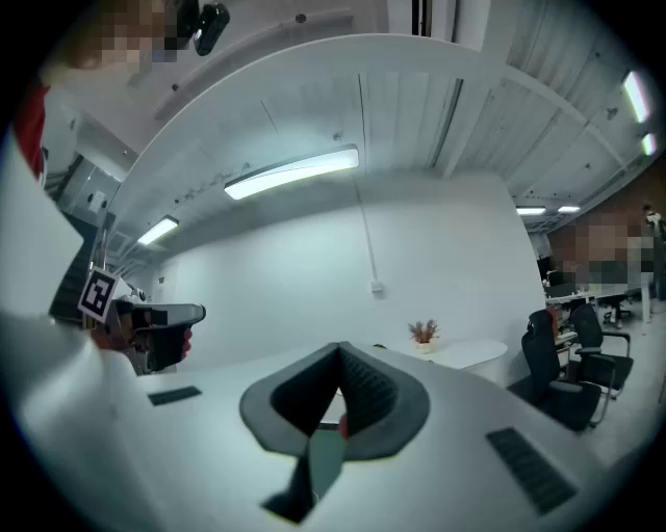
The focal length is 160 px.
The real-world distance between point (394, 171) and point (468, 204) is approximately ninety-four centimetres.
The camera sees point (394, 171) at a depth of one hundred sixty-six centimetres.
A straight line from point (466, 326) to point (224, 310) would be two hundred fifty-four centimetres long.
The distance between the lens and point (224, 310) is one hundred fifty-seven centimetres.
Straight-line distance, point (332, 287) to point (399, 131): one hundred sixty-two centimetres.
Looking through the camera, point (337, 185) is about one hundred seventy-three centimetres away.
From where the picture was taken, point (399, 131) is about one hundred fifteen centimetres away.
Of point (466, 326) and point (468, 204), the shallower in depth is point (466, 326).
